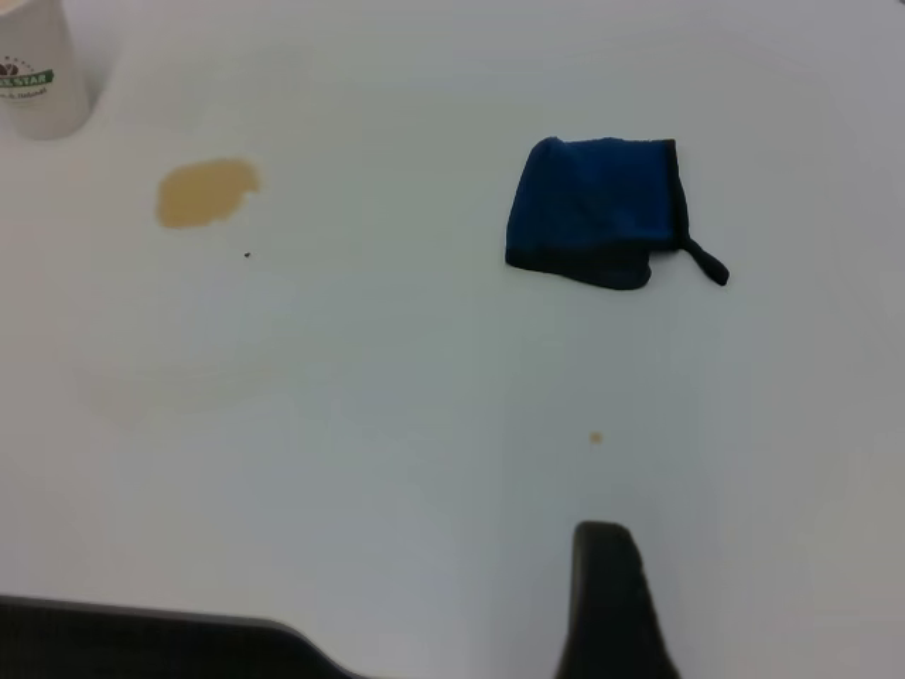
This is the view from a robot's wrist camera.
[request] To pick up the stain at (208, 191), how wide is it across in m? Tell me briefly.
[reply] The width across the stain at (208, 191) works out to 0.073 m.
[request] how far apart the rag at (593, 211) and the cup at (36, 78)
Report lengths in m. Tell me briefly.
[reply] The distance from the rag at (593, 211) to the cup at (36, 78) is 0.397 m.
